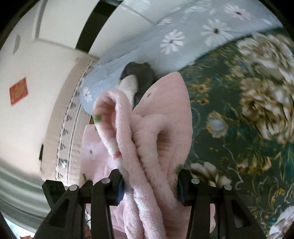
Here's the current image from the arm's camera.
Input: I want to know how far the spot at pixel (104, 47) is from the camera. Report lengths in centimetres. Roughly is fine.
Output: Looks like 133 centimetres.
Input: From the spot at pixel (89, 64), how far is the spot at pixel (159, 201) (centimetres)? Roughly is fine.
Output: I get 181 centimetres.
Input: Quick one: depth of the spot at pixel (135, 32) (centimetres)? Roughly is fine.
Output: I'd estimate 115 centimetres.
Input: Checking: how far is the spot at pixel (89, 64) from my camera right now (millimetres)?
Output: It's 1305 millimetres away.
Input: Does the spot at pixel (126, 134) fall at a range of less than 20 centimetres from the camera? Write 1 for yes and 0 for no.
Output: 1
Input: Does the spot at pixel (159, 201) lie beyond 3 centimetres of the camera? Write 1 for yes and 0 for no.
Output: 1
